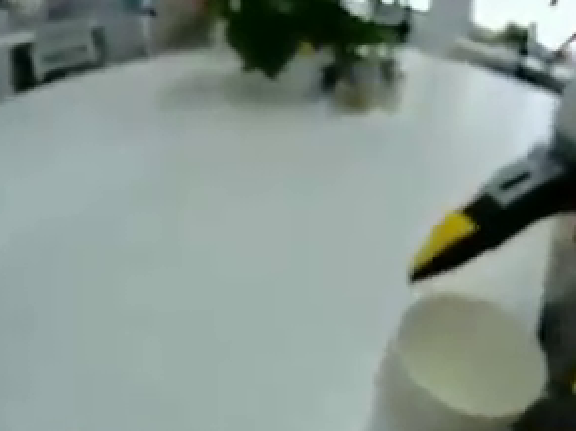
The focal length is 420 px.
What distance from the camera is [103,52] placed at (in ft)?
7.447

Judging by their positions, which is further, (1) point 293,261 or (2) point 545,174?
(1) point 293,261

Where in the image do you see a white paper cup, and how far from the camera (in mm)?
(454, 400), 145 mm

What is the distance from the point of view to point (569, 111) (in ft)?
0.647

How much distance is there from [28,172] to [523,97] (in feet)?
4.998

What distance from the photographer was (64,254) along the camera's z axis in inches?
15.24

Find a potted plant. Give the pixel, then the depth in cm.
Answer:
(295,16), 72.9 cm

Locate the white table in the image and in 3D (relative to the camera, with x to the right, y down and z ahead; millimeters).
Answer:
[97, 277], at (-177, 54, 360)

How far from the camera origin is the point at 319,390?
27.7 cm

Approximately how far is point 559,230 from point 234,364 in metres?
0.482

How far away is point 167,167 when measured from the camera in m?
0.561

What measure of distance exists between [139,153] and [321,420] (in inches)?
18.95

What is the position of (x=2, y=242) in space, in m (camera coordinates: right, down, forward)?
(-0.322, 0.020, 0.397)

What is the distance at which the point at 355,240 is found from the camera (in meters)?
0.442

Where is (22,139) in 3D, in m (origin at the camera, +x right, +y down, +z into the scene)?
(-0.487, -0.155, 0.660)

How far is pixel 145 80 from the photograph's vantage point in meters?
1.006

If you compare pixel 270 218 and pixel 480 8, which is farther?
pixel 480 8

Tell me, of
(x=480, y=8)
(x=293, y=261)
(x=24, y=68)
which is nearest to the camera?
(x=293, y=261)

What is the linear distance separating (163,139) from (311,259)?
37.1 cm

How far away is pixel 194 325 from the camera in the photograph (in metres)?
0.322
